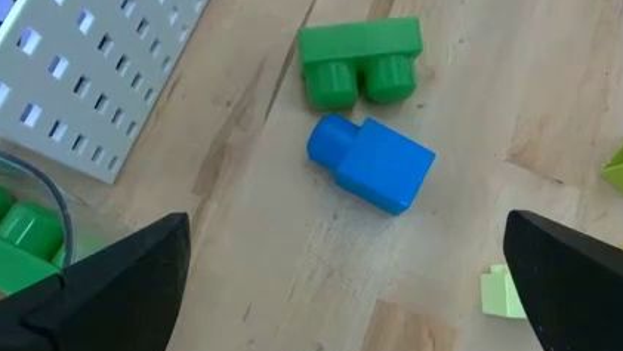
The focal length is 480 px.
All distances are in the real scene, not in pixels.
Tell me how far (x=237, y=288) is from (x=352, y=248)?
63 mm

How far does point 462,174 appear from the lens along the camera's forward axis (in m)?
0.262

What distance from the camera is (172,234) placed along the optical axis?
95 millimetres

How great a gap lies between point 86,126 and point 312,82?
0.110 meters

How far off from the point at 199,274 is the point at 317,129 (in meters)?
0.096

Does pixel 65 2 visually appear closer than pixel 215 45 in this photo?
Yes

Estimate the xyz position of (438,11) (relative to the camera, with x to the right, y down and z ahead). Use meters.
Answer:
(0.076, -0.098, 0.281)

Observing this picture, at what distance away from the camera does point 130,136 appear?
0.251 m

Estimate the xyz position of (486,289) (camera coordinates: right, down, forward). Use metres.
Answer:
(0.088, 0.057, 0.244)

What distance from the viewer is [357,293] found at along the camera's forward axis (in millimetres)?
248

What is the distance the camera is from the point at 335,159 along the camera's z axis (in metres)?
0.235

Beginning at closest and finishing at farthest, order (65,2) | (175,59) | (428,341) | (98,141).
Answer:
1. (65,2)
2. (98,141)
3. (428,341)
4. (175,59)

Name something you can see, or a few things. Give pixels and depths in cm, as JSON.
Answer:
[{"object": "blue brick", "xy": [375, 162], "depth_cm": 23.0}]

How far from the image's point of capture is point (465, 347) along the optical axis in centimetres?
24.4

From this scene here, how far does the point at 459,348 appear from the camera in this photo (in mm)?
244

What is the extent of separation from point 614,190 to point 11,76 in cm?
28.8

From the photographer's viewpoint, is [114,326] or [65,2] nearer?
[114,326]

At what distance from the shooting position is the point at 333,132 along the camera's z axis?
0.775 feet
